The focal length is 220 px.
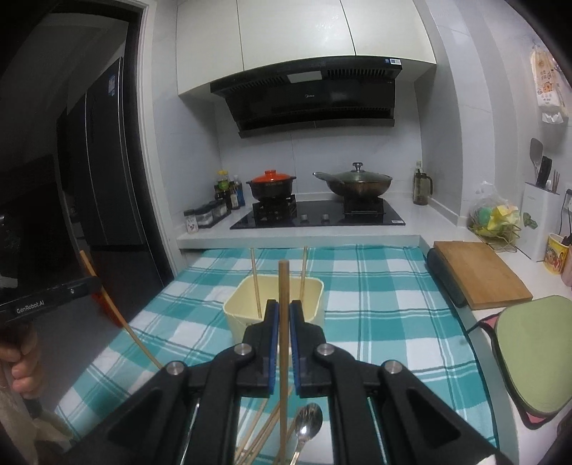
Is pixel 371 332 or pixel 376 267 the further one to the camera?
pixel 376 267

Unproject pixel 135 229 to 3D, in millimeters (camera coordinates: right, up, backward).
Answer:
(-742, 91, -928)

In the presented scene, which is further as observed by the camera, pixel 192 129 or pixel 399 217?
pixel 192 129

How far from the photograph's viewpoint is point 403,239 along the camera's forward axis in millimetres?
701

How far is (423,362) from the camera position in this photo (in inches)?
11.96

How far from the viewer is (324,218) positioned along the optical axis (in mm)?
888

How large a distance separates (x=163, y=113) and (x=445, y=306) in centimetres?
127.8

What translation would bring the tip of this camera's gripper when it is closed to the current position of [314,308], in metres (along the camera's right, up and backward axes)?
(0.064, -0.087, -0.300)

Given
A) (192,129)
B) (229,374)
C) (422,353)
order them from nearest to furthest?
1. (229,374)
2. (422,353)
3. (192,129)

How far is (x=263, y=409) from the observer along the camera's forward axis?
0.284 m

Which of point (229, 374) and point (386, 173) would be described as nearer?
point (229, 374)

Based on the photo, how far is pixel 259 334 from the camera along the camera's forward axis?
91 mm

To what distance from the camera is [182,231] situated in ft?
3.255

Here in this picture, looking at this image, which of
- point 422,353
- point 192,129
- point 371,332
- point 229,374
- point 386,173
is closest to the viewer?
point 229,374

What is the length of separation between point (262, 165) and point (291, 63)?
683 millimetres

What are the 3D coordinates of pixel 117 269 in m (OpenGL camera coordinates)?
(-1.074, -0.141, -1.132)

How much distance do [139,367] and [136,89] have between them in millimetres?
1026

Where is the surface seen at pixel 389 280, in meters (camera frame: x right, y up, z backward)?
(0.300, -0.092, -0.562)

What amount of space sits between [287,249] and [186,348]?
51.6 centimetres

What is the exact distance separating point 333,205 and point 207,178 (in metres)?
0.733

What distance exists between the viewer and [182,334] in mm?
464

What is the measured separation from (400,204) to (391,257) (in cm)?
54.1

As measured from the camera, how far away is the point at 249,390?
0.213 ft

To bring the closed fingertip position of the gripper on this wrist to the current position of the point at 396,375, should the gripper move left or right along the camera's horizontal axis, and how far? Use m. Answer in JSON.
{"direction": "right", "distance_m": 0.040}

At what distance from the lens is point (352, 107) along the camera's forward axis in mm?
909

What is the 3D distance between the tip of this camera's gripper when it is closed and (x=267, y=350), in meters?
0.049

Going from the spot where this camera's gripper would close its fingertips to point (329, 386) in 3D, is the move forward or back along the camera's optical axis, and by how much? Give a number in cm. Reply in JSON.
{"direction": "back", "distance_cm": 6.3}
